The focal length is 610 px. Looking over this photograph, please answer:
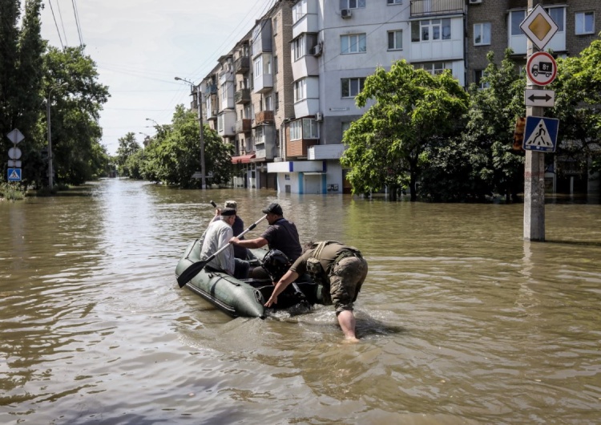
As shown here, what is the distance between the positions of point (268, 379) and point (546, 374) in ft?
8.28

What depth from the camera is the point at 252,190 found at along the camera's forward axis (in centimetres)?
5456

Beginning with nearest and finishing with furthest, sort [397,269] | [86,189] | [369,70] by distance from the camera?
[397,269] → [369,70] → [86,189]

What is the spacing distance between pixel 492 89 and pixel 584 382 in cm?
2703

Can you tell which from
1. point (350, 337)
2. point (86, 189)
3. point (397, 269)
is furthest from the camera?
point (86, 189)

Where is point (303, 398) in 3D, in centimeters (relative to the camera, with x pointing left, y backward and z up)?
(-2, -514, -156)

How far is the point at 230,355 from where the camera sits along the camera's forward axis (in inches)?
251

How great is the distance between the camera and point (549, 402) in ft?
16.1

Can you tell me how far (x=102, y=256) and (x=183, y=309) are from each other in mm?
5944

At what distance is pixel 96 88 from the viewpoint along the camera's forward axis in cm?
5653

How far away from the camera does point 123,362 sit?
625 cm

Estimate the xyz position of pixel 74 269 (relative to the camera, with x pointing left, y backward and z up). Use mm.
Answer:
(4442, -12086, -1113)

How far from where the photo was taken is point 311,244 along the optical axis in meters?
7.41

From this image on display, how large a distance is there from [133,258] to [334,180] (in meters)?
30.9

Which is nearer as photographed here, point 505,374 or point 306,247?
point 505,374

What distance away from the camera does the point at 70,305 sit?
8875 mm

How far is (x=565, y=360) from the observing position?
5.95 m

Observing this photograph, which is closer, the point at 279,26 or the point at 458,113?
the point at 458,113

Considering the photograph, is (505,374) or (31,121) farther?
(31,121)

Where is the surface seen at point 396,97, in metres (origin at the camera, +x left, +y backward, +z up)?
(-4.98, -31.92, 5.98)

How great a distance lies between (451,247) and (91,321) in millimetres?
8855

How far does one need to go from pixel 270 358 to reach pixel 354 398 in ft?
4.60

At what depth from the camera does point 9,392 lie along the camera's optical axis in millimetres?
5410
